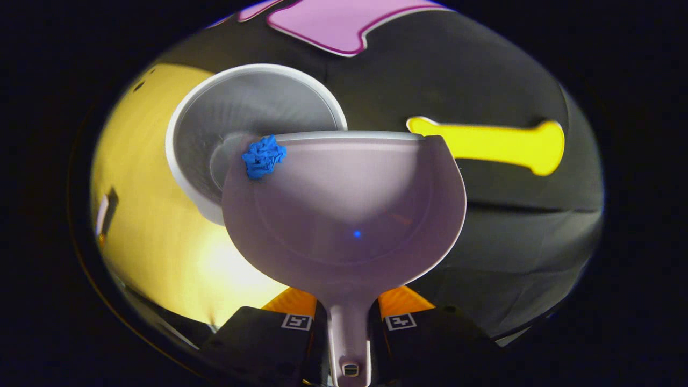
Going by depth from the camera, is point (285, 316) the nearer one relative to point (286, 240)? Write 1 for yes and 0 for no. 1
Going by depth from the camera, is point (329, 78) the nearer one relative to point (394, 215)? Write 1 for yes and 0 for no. 0
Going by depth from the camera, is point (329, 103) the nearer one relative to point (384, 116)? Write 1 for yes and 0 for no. 1
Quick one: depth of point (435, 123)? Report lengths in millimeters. It's roughly 243 mm from the lens.
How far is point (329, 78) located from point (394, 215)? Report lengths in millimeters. 270 mm or so.
